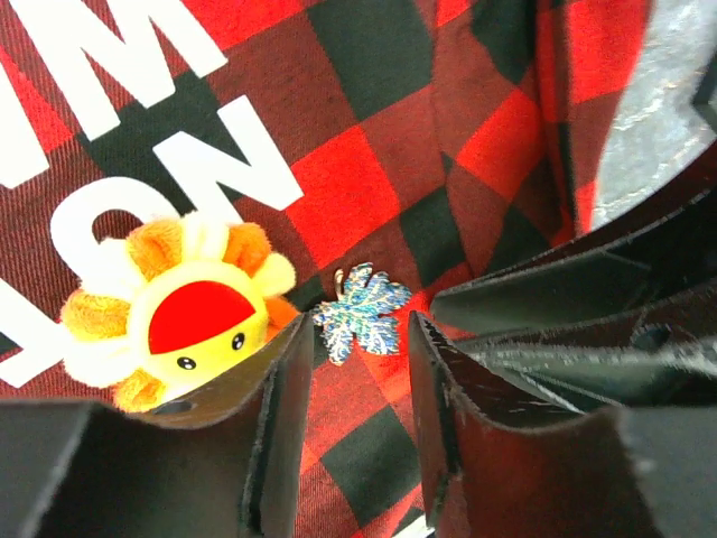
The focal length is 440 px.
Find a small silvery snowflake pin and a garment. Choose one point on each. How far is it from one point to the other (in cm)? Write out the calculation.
Small silvery snowflake pin: at (364, 302), depth ~ 16.9 cm
Garment: at (437, 128), depth ~ 16.3 cm
Difference in the image plane ~ 7.1 cm
Depth difference = 16.9 - 16.3 = 0.6 cm
Distance = sqrt(difference in the image plane**2 + depth difference**2) = sqrt(7.1**2 + 0.6**2) = 7.1 cm
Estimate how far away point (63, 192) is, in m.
0.12
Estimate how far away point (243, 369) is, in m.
0.10
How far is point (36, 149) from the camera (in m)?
0.11
